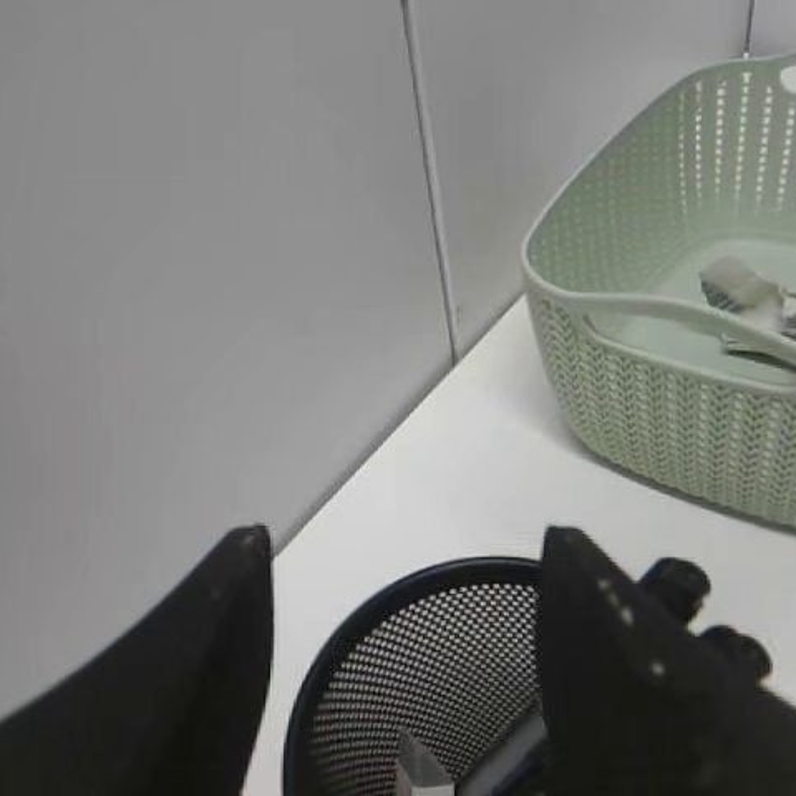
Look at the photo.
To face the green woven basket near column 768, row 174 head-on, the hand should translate 195 millimetres right and 17 millimetres up.
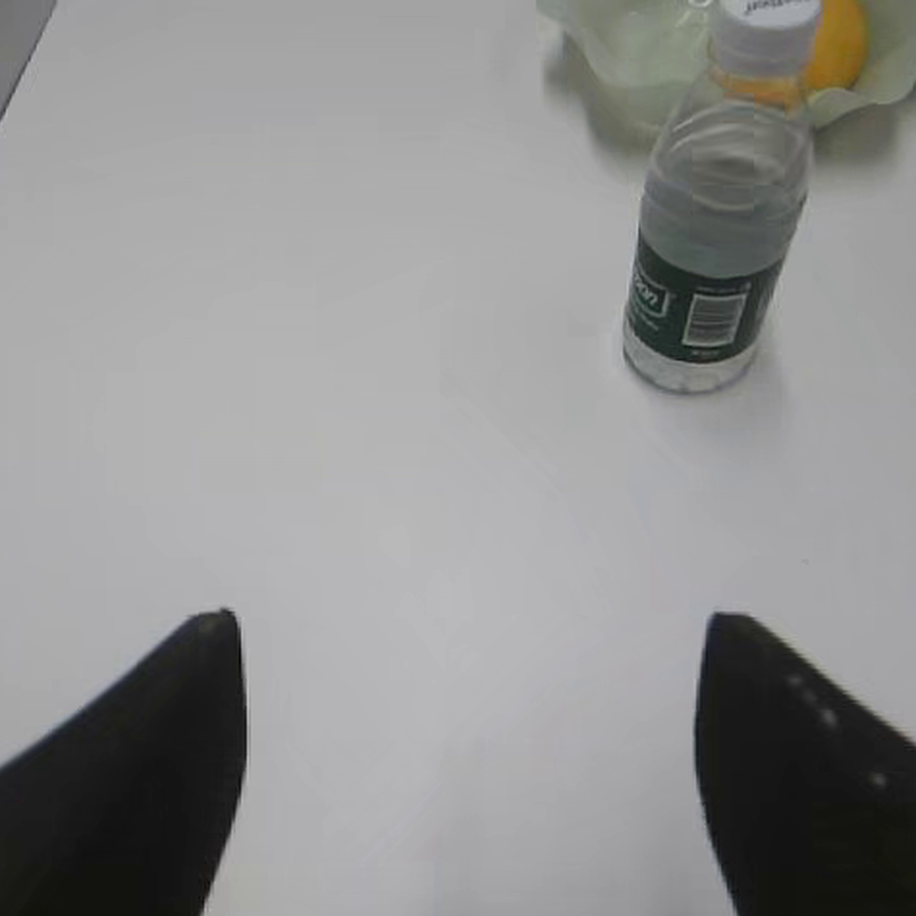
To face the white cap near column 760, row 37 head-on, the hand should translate 94 millimetres right and 83 millimetres up.
